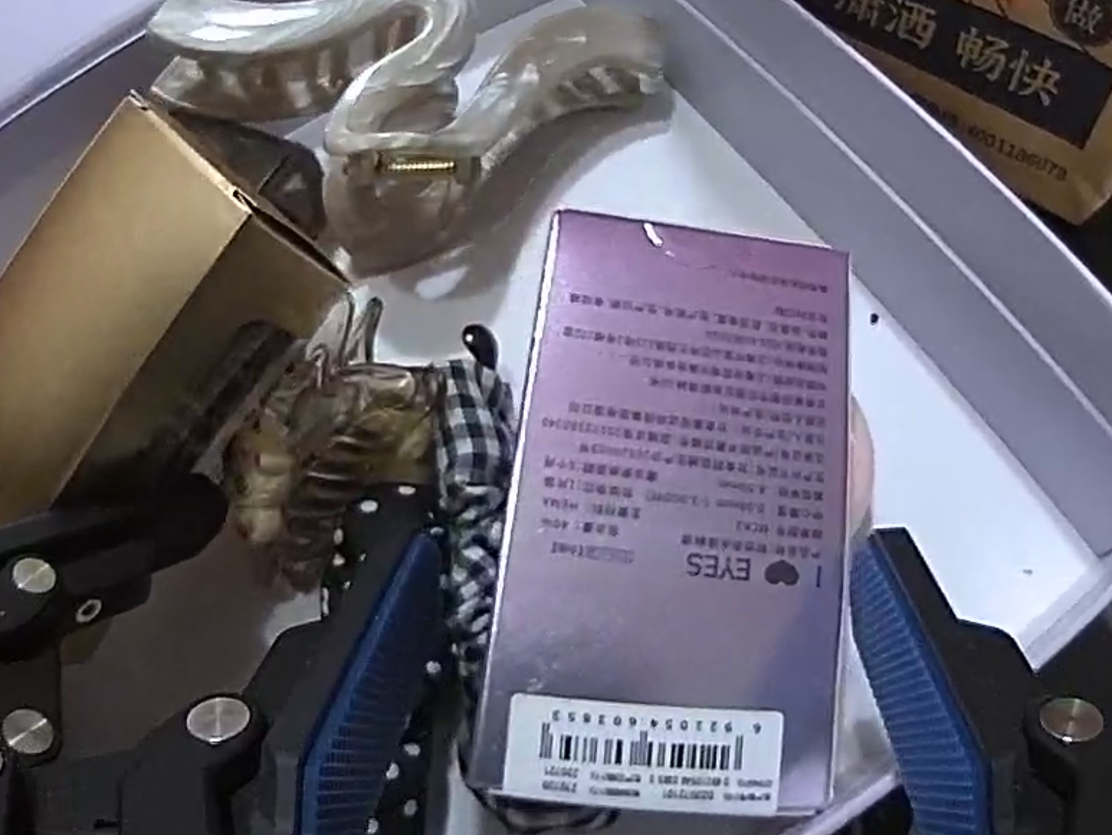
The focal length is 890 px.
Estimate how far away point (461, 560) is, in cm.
15.1
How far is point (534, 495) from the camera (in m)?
0.12
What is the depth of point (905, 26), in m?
0.20
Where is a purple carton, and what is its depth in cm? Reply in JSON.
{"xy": [675, 530], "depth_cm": 11.8}
